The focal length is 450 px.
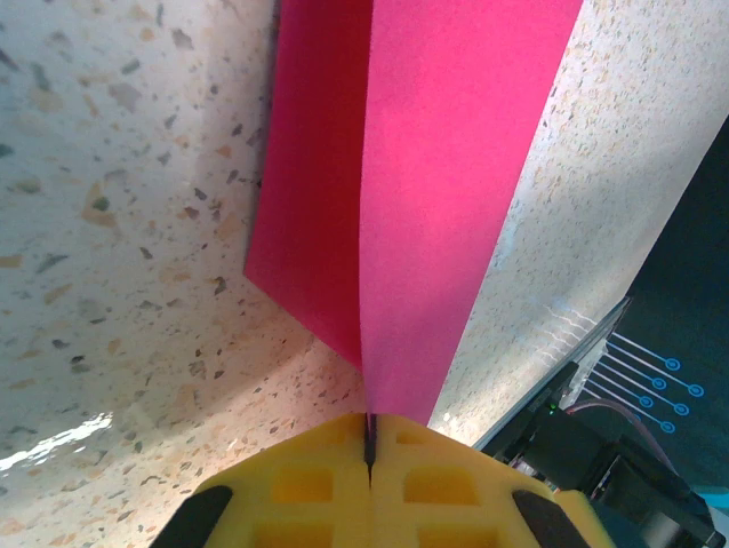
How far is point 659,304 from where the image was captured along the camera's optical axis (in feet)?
2.021

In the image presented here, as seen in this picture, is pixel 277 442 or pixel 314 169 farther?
pixel 277 442

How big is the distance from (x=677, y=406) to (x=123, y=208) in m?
0.771

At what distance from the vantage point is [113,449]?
0.079m

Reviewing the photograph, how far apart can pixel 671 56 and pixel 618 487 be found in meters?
0.317

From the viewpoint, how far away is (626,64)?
17.6cm

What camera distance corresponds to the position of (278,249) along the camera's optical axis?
0.258ft

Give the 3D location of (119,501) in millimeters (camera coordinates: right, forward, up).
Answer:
(-49, 87, -45)

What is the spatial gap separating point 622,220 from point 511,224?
0.201 metres

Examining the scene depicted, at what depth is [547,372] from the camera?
407mm

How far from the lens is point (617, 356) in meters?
0.666

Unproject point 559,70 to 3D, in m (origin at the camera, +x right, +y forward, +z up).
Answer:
(0.060, 0.136, 0.063)

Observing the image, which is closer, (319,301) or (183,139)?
(183,139)

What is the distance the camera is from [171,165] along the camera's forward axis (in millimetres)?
63

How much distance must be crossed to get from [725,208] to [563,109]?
54.8 centimetres

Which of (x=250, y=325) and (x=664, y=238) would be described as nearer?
(x=250, y=325)

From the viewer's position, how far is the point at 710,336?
586 mm
